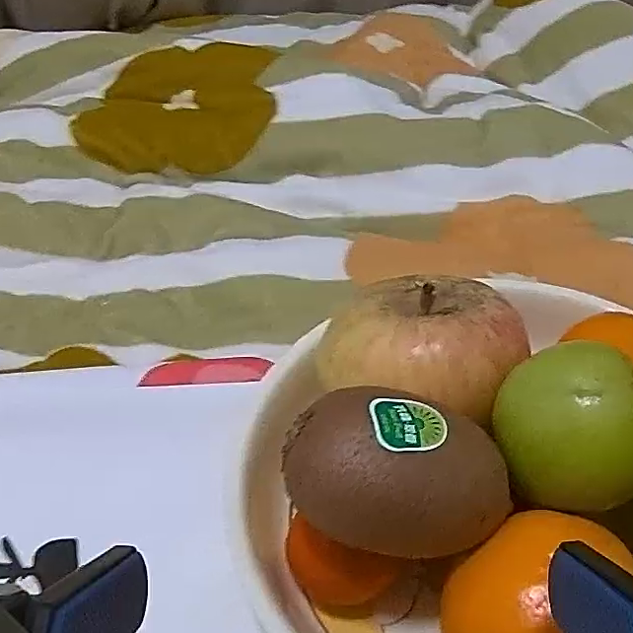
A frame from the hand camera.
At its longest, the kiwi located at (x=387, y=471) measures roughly 64 mm.
